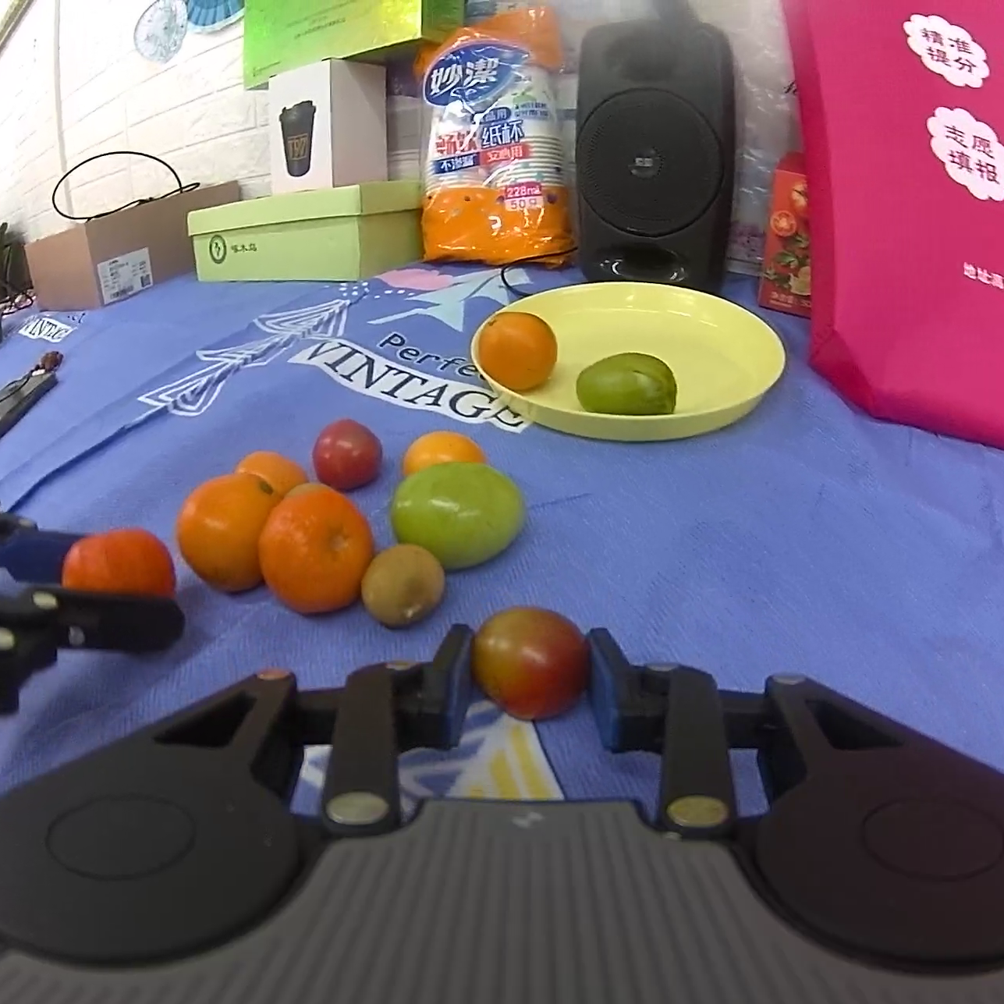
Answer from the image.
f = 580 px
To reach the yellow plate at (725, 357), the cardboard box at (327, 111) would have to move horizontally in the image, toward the right.
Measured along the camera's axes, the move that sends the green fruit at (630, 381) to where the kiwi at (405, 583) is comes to 9.3 cm left, 8.7 cm down and 9.8 cm back.
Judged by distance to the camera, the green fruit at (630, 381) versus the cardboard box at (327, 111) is closer.
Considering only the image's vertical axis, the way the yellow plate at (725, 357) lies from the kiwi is up.
